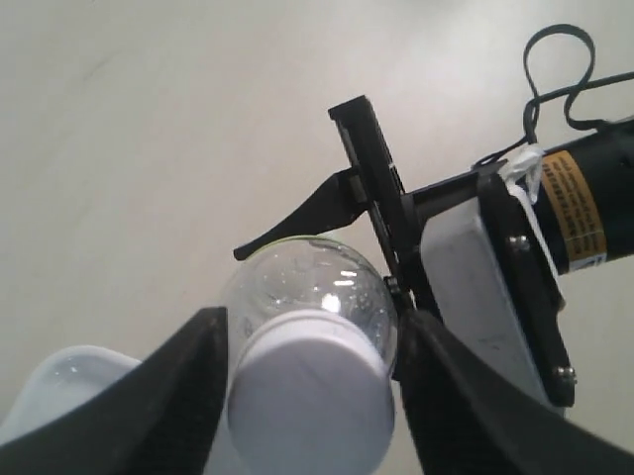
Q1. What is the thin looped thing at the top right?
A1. a black cable

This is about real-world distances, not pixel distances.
Q2. how far is it pixel (542,265) to pixel (421,293)
A2. 4.7 cm

Q3. How far do you reckon pixel (441,286) is from the small white screw cap near (308,386)?
A3. 6.6 cm

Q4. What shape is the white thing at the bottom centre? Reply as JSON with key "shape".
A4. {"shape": "round"}

Q5. Tell me the distance from the camera to the small white screw cap near (308,386).
A5. 11.4 cm

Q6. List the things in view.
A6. clear rounded object, white cap, black and grey device, thin black cable, whitish plastic object, gripper fingers

Q7. Taking 7 cm as the threshold, is pixel (542,265) beyond it from the camera?
A7. Yes

